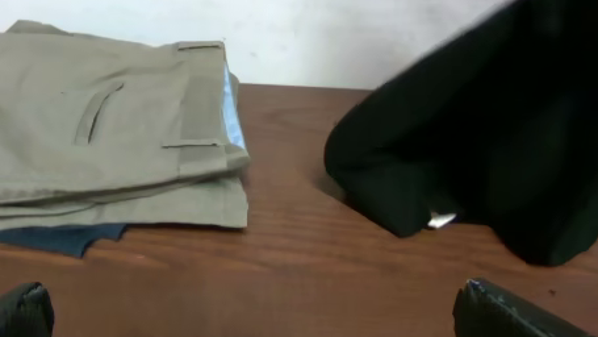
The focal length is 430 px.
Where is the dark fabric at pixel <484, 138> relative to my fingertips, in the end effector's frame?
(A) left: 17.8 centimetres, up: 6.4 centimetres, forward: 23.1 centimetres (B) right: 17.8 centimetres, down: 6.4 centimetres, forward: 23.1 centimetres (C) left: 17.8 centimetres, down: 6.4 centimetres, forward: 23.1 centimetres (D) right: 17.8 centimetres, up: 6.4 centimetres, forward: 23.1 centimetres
B
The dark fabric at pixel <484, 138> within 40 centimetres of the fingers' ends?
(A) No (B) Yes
B
